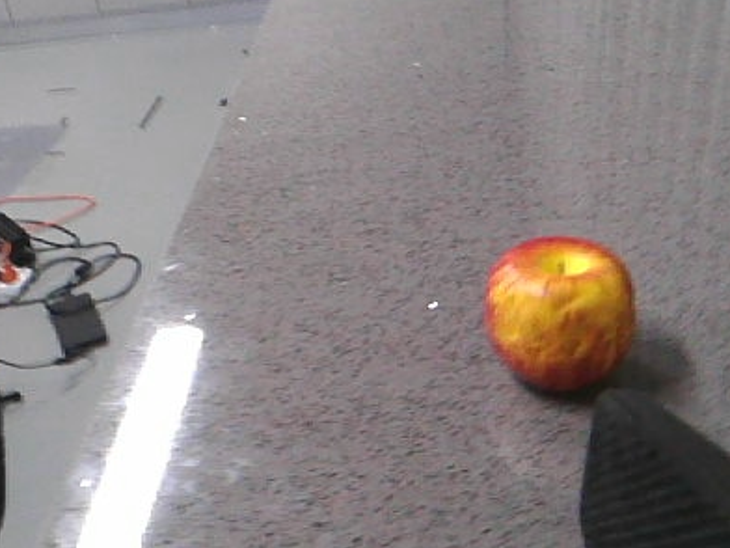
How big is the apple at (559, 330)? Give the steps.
Physical size: about 7.8 cm
Edges: (559, 237), (559, 390)
Apparent size = 390 - 237 = 153 px
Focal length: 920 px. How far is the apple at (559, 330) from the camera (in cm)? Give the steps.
Distance from the camera = focal length * physical size / apparent size = 920 * 7.8 / 153 = 46.9 cm
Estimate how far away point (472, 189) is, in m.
0.668
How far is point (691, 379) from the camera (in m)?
0.461
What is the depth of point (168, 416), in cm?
49.1
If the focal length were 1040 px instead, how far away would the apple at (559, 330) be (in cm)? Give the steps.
Distance from the camera = focal length * physical size / apparent size = 1040 * 7.8 / 153 = 53.0 cm
